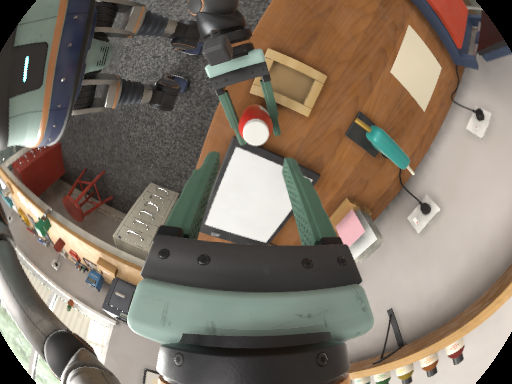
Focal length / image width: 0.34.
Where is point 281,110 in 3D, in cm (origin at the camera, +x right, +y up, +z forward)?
(5.2, 16.7, 33.2)

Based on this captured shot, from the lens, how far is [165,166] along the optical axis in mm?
1242

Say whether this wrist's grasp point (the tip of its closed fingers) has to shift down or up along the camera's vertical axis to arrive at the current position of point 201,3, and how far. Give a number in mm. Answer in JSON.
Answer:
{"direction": "up", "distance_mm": 191}

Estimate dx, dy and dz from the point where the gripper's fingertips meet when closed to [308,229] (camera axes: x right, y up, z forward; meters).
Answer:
(0.033, -0.049, -0.073)

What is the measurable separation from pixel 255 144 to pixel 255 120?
0.033 meters

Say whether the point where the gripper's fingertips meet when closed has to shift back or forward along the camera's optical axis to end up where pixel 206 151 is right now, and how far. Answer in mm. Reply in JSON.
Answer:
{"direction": "forward", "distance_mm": 215}

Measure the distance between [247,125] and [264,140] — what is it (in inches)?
1.20

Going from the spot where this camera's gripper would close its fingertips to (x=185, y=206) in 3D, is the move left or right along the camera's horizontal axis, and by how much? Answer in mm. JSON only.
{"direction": "left", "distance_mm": 35}

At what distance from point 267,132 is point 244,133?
0.030m

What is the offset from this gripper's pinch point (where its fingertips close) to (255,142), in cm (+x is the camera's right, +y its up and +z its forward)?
(0.3, 3.8, 6.3)

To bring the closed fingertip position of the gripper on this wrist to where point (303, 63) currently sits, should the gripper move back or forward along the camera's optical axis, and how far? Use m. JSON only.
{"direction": "forward", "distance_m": 0.102}

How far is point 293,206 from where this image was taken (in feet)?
0.402

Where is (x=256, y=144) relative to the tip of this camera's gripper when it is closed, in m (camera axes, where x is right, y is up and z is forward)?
(0.005, 0.035, 0.064)

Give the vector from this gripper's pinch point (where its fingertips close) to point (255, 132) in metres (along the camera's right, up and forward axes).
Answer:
(0.003, 0.049, 0.055)

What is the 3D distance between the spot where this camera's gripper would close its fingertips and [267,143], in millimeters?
224

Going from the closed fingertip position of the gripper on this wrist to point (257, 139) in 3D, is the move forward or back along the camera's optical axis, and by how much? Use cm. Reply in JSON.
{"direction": "forward", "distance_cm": 6.0}

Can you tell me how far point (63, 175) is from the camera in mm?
1201

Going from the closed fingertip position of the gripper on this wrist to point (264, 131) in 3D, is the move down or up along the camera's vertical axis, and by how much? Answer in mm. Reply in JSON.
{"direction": "up", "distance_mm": 50}

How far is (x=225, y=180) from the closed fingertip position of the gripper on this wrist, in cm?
25.5

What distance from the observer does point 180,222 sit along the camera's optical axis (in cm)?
8.1
